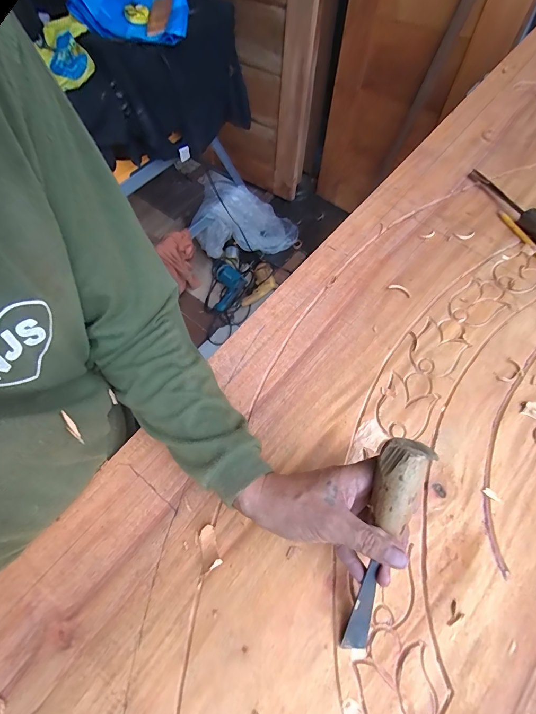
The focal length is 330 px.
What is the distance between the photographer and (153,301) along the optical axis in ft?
1.159

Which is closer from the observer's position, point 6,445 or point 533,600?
point 6,445

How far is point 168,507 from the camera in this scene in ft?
1.210

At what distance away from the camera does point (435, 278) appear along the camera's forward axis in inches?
18.91

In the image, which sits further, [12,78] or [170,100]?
[170,100]

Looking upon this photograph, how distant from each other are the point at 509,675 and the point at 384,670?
0.112 m

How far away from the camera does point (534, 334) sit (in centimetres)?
43.8

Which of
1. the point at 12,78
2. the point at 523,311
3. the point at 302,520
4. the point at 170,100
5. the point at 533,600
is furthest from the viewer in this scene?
the point at 170,100

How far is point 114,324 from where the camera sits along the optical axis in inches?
12.79

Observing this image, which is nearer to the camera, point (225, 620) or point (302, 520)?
point (302, 520)

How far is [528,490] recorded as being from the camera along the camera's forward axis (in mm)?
358

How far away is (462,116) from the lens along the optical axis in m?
0.616

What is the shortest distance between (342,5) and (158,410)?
1.597 m

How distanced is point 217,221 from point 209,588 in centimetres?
133.3

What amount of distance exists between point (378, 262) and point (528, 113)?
48.2 cm

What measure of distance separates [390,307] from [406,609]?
35.2cm

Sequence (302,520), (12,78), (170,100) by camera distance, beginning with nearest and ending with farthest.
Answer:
(12,78) < (302,520) < (170,100)

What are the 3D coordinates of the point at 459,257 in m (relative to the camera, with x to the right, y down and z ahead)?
(0.293, -0.151, 0.501)

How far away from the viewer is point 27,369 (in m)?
0.248

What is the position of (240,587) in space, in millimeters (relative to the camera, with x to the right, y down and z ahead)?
(-28, 236, 335)

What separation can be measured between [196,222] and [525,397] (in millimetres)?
1353

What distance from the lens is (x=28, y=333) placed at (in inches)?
9.29

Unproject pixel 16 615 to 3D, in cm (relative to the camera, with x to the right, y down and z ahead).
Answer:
(-25.4, 26.1, 33.5)
